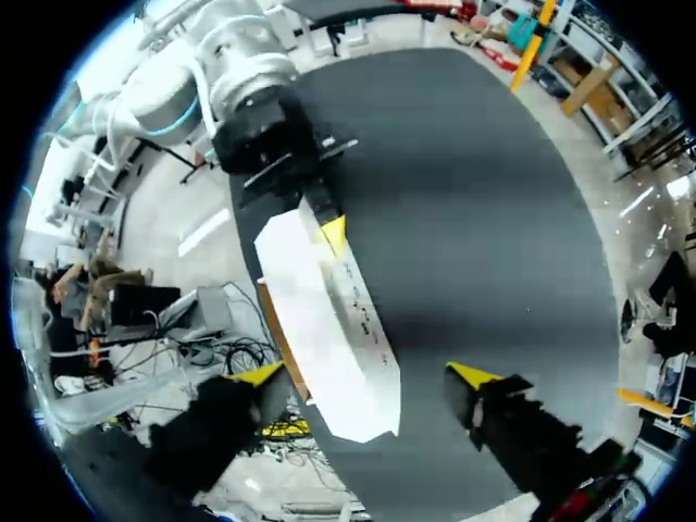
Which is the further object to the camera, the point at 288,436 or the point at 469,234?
the point at 288,436

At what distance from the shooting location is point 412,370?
1.049 ft

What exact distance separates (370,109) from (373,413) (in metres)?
0.49

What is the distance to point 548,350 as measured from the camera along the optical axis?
0.956 feet

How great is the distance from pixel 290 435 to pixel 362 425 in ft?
4.28

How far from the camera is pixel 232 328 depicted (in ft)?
3.48

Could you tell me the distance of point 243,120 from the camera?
0.12 meters

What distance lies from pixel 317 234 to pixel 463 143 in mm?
343

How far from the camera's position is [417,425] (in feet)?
1.02

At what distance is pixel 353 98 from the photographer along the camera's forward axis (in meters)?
0.37

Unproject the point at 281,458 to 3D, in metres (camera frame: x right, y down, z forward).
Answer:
(-0.528, 1.142, 1.049)

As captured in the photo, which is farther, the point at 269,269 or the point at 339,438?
the point at 339,438

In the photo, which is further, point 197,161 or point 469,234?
point 197,161

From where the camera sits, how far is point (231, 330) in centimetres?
105.7

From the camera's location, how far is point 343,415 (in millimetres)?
155

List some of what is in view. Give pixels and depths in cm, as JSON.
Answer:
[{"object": "white lid", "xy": [327, 310], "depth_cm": 16.9}]

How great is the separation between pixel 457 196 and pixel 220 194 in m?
1.57

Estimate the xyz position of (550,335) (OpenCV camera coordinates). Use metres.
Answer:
(0.331, 0.099, 0.293)
